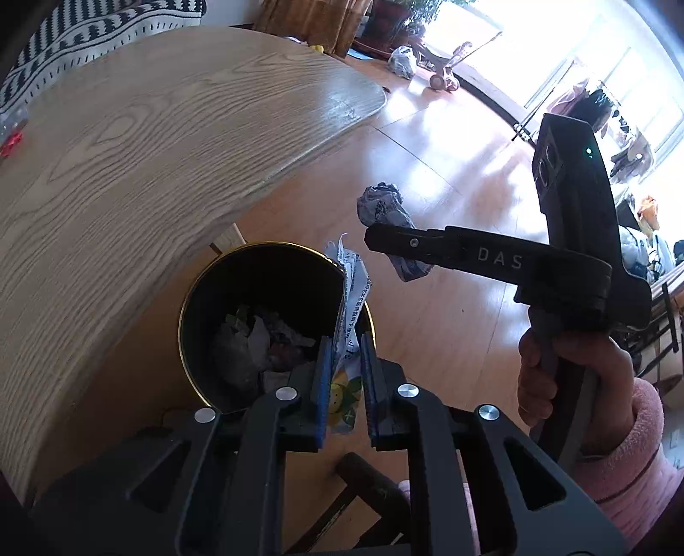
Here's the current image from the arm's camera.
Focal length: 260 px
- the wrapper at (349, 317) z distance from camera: 12.3cm
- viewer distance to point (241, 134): 15.2cm
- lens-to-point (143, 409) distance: 37.9cm
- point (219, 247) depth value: 29.7cm
